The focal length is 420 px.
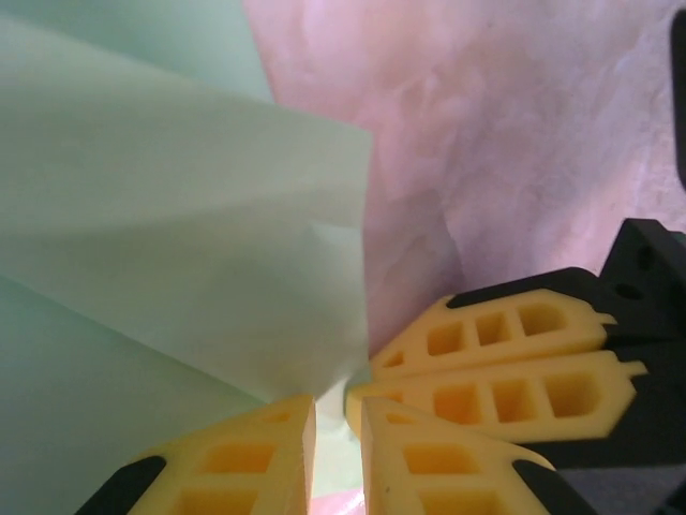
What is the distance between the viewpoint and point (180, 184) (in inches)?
2.88

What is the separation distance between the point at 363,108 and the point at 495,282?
89mm

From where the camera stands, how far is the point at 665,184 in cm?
26.6

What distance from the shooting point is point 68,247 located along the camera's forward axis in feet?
0.212

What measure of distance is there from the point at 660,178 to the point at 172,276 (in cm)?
29.7

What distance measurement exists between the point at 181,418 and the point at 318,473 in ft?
0.148

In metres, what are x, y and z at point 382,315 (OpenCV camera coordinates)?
(0.013, 0.015, 0.117)

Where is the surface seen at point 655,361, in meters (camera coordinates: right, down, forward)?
(0.059, 0.018, 0.077)

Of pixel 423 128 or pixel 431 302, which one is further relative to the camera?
pixel 431 302

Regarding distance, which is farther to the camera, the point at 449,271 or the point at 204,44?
the point at 449,271

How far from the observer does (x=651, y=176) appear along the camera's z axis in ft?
0.799

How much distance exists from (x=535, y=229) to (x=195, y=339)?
0.446 ft

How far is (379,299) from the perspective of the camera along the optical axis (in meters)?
0.115

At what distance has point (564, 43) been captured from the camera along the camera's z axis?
144 mm

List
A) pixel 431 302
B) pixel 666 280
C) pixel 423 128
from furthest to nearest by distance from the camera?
pixel 431 302, pixel 423 128, pixel 666 280

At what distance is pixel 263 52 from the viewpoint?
77mm

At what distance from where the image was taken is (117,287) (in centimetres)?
7.1

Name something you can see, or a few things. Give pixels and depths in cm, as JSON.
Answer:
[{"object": "mint-green paper sheet", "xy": [161, 247], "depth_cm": 7.4}]
